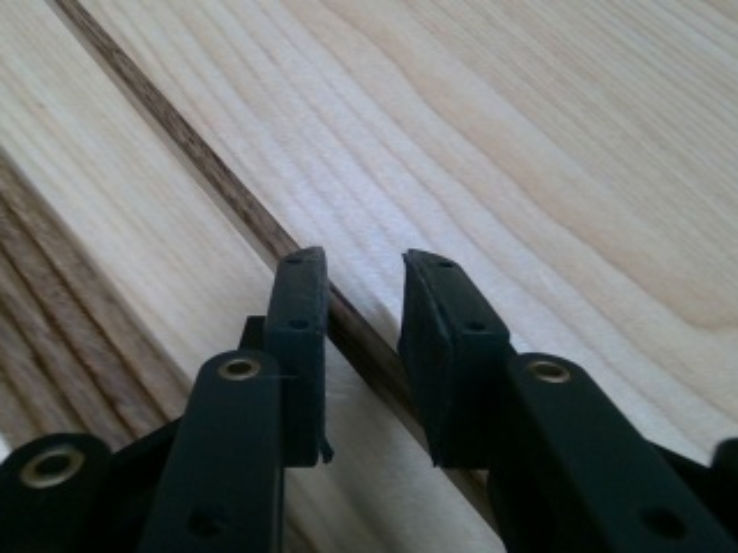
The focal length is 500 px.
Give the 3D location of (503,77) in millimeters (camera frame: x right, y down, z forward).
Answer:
(39, -58, 148)

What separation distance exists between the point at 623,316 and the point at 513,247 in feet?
0.099

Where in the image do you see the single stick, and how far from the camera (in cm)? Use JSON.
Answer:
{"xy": [183, 139], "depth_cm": 12.5}

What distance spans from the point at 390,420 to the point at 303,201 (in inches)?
2.19

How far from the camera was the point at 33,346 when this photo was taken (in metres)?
0.100

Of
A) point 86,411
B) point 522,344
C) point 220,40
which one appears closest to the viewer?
point 86,411

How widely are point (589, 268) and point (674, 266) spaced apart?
2.3 cm

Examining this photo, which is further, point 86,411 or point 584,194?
point 584,194

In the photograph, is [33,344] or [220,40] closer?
[33,344]

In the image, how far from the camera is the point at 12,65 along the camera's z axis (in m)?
0.125

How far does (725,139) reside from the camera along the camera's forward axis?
0.152 metres

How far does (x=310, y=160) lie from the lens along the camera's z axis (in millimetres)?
128

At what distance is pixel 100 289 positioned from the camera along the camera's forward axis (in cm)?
10.7

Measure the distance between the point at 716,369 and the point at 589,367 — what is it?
0.031m

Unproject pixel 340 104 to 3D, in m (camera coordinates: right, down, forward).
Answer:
(-0.008, -0.047, 0.136)

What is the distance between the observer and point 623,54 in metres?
0.159

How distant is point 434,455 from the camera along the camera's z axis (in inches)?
3.11

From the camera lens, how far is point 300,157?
128 millimetres
